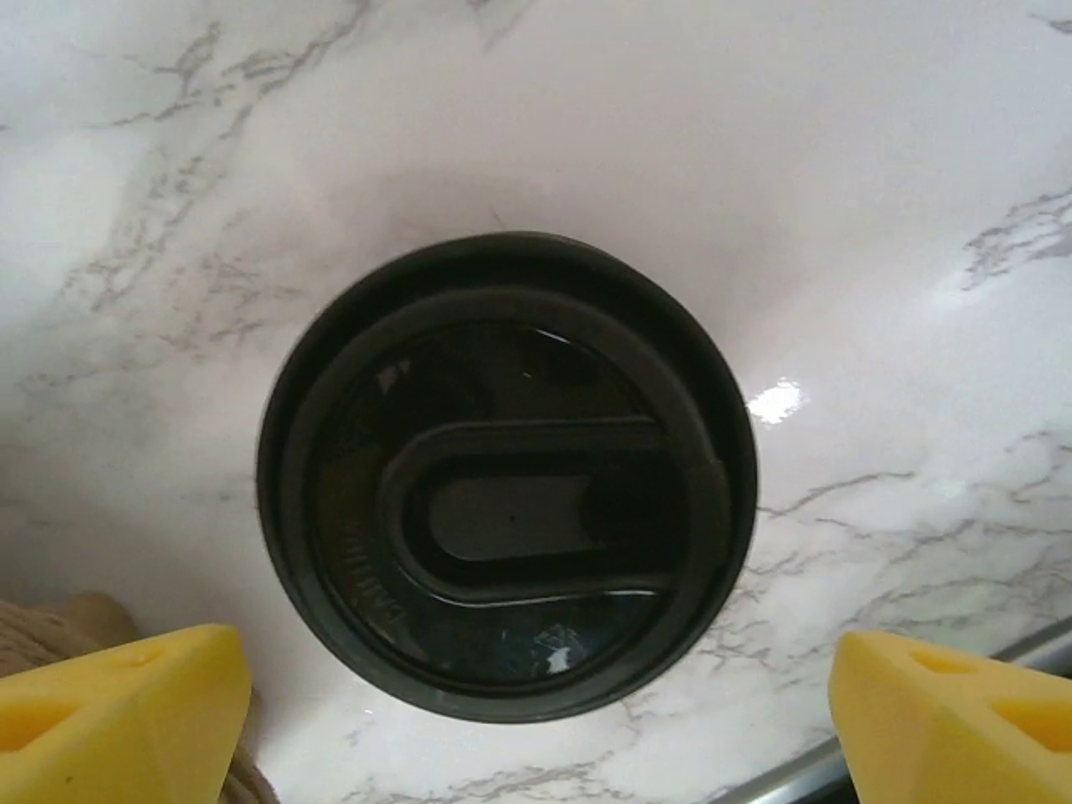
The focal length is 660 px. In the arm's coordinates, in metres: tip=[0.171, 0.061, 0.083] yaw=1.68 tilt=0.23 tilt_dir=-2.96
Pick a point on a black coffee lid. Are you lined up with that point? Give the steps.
Black coffee lid: at (505, 476)
Going straight down, the gripper lands at: (542, 560)
Error right in the picture ≈ -0.006 m
Error up in the picture ≈ 0.016 m
Picture right, in the arm's axes = (cos(yaw), sin(yaw)) = (cos(1.68), sin(1.68)) = (-0.109, 0.994)
Picture up, in the arm's axes = (-sin(yaw), cos(yaw)) = (-0.994, -0.109)
Move = error right * picture right + error up * picture up = -0.006 * (-0.109, 0.994) + 0.016 * (-0.994, -0.109) = (-0.015, -0.008) m
Target = tip + move = (0.171, 0.061) + (-0.015, -0.008) = (0.156, 0.053) m
Length of the move = sqrt((-0.015)^2 + (-0.008)^2) = 0.017 m
Lined up (within 0.02 m)? 0.017 < 0.02, so yes
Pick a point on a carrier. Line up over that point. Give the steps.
Carrier: at (51, 628)
Going straight down, the gripper lands at: (542, 560)
Error right in the picture ≈ -0.097 m
Error up in the picture ≈ -0.016 m
Picture right, in the arm's axes = (cos(yaw), sin(yaw)) = (cos(1.68), sin(1.68)) = (-0.109, 0.994)
Picture up, in the arm's axes = (-sin(yaw), cos(yaw)) = (-0.994, -0.109)
Move = error right * picture right + error up * picture up = -0.097 * (-0.109, 0.994) + (-0.016) * (-0.994, -0.109) = (0.026, -0.095) m
Target = tip + move = (0.171, 0.061) + (0.026, -0.095) = (0.197, -0.034) m
Length of the move = sqrt(0.026^2 + (-0.095)^2) = 0.098 m
Lined up to begin with (within 0.02 m)? 0.098 >= 0.02, so no
